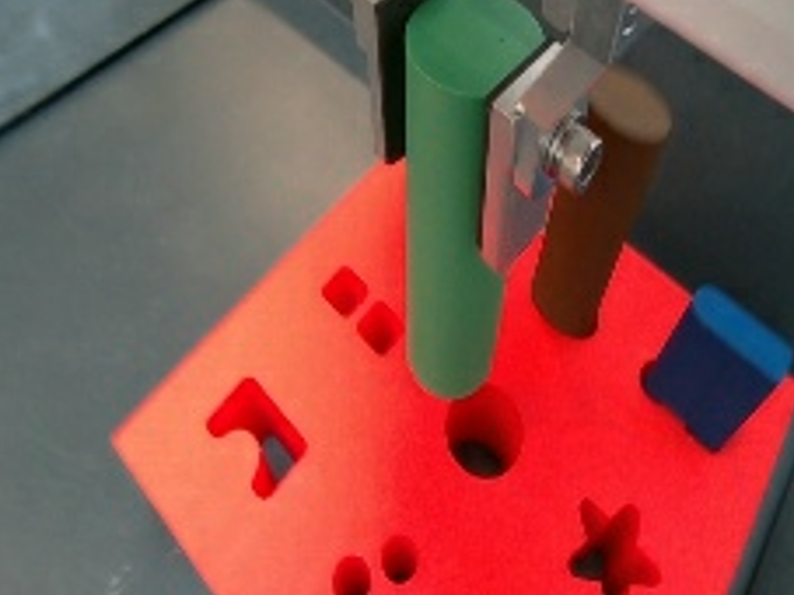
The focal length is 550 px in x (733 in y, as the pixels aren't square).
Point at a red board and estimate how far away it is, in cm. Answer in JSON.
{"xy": [550, 547], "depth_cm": 22.5}
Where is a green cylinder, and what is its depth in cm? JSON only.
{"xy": [459, 47], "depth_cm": 13.1}
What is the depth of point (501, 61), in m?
0.13
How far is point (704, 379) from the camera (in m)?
0.23
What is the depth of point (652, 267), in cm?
29.2
